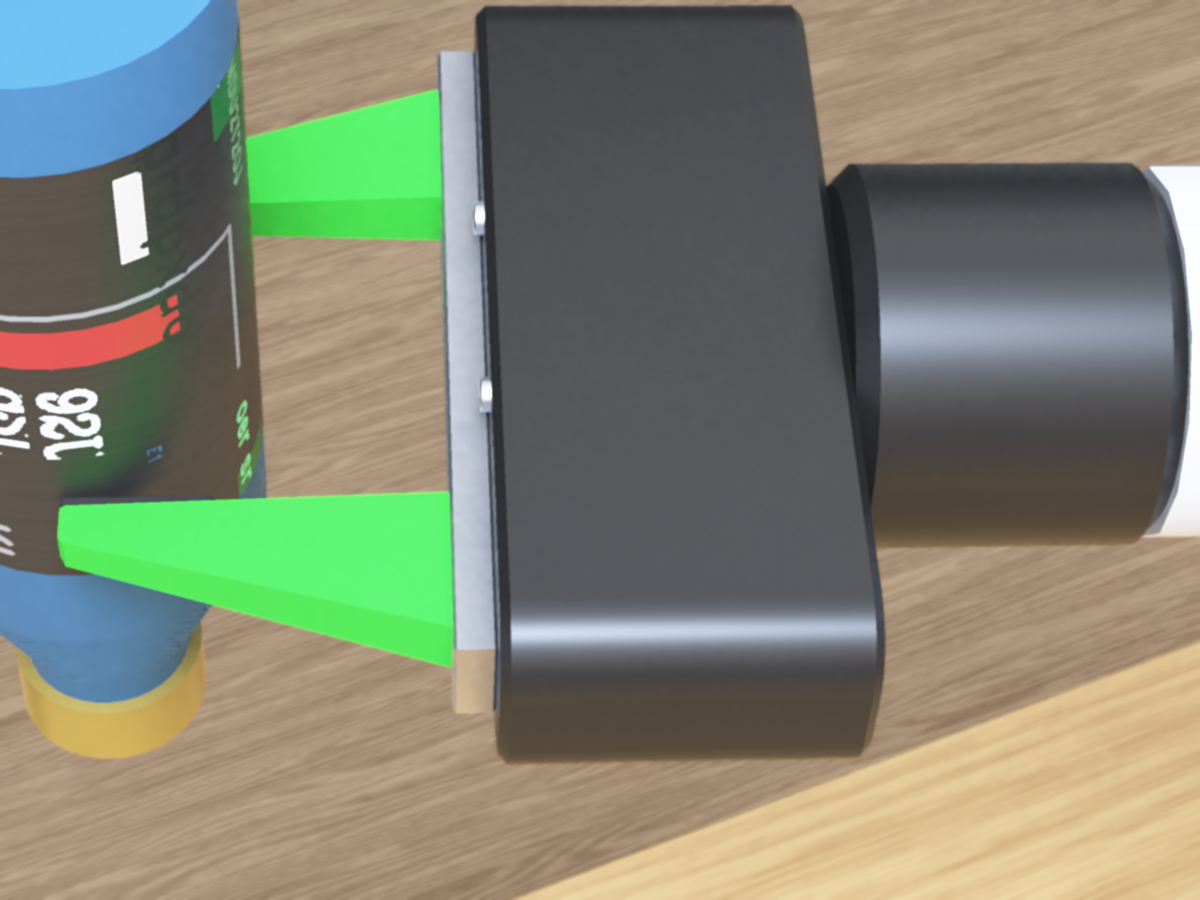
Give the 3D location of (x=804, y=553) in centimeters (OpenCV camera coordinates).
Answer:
(2.7, 1.4, 40.8)

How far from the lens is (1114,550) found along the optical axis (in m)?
1.848

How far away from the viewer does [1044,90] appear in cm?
214.8

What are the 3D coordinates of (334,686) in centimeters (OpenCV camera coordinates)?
(-15.2, 13.5, 174.8)

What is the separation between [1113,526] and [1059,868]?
1.211ft

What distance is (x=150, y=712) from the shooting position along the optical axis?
0.490m

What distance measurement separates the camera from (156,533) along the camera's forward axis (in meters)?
0.421

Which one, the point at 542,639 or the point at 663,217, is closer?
the point at 542,639

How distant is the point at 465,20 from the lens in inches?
85.57

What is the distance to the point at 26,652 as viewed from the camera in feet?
1.547

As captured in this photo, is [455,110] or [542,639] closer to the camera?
[542,639]

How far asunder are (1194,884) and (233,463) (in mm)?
422

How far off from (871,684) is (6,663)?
1.400m

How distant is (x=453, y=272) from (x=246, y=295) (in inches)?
1.44

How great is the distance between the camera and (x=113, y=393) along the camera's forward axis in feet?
1.348

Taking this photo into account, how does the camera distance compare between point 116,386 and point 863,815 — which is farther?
point 863,815

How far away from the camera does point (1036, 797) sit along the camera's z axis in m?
0.810
